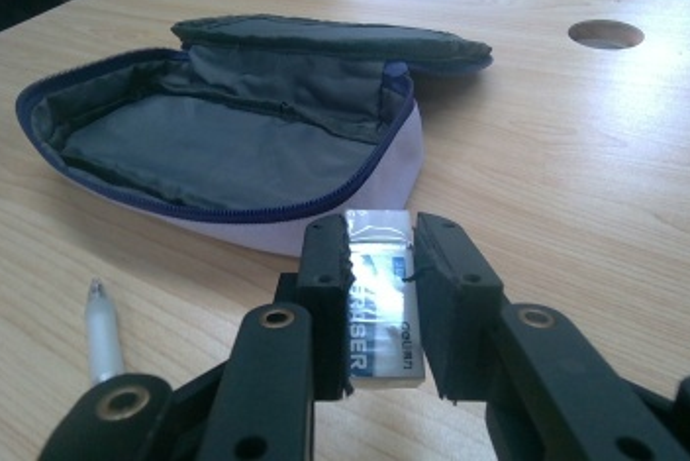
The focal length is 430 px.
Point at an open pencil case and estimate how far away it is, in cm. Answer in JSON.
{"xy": [224, 138], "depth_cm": 25.6}
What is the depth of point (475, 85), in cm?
28.2
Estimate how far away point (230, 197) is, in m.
0.21
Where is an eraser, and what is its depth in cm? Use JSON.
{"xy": [381, 303], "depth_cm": 9.2}
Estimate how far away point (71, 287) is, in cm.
19.9
